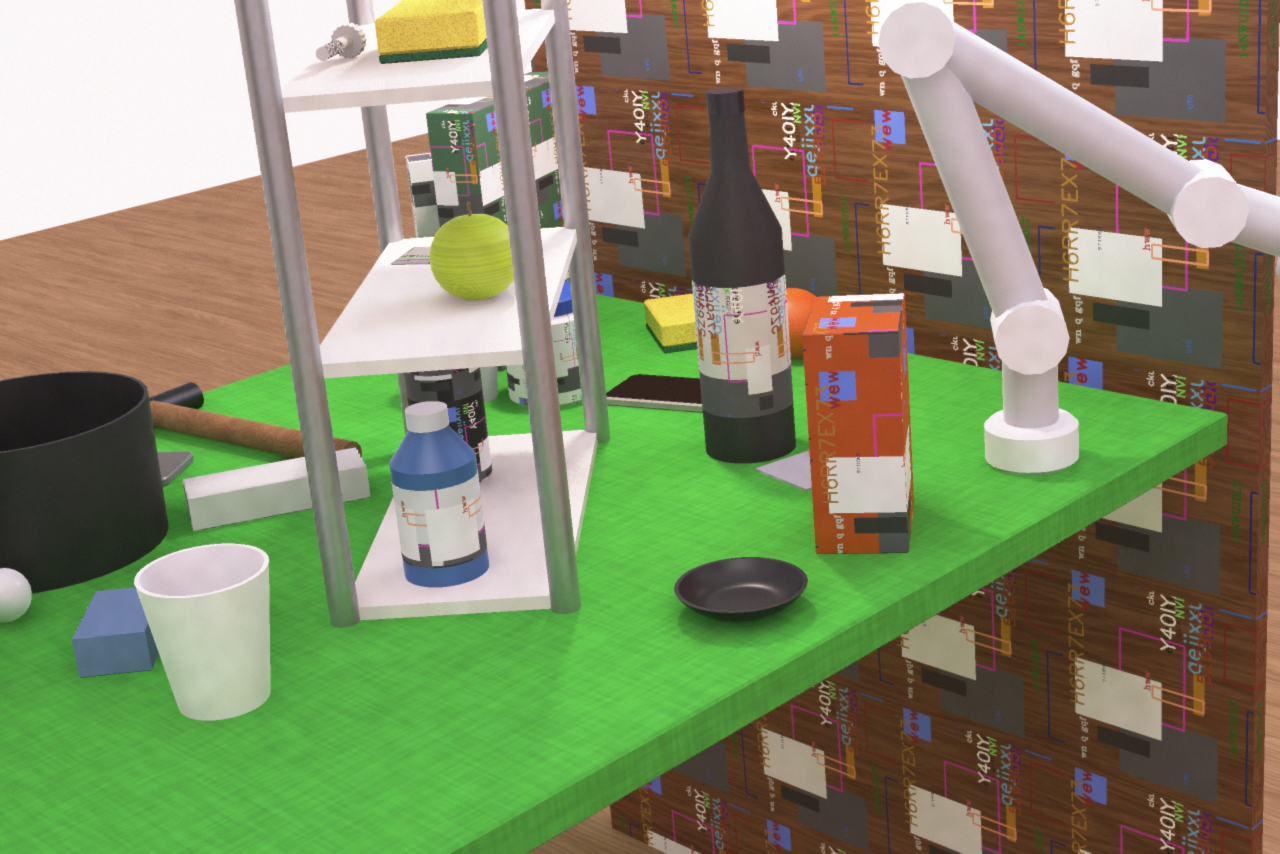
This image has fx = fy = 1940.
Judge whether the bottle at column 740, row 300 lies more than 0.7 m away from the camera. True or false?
True.
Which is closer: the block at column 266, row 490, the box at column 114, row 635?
The box is nearer.
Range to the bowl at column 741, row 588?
The depth is 1.35 m.
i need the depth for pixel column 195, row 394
The depth is 1.85 m.
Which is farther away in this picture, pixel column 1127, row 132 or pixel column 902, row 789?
The more distant is pixel column 902, row 789.
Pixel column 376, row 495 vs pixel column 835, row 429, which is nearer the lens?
Looks like pixel column 835, row 429.
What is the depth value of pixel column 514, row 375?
Roughly 1.77 m.
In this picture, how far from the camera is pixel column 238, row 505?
Estimated at 1.56 m.
